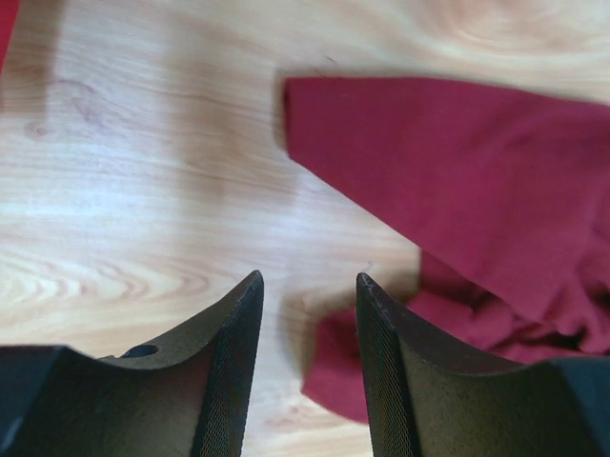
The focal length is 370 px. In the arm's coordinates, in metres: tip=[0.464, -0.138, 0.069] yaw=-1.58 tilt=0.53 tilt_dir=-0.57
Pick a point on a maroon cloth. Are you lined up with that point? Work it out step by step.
Maroon cloth: at (490, 175)
Where the gripper would land: (281, 234)
Error right in the image ≈ 0.118 m
Error up in the image ≈ 0.024 m
Image right, in the arm's axes = (cos(yaw), sin(yaw)) = (cos(-1.58), sin(-1.58)) = (-0.009, -1.000)
Image up, in the arm's axes = (-sin(yaw), cos(yaw)) = (1.000, -0.009)
Move = error right × image right + error up × image up = 0.118 × (-0.009, -1.000) + 0.024 × (1.000, -0.009) = (0.023, -0.118) m
Goal = tip + move = (0.464, -0.138) + (0.023, -0.118) = (0.487, -0.256) m
Distance to move = √(0.023² + (-0.118)²) = 0.120 m
Lined up (within 0.02 m)? 0.120 ≥ 0.02, so no
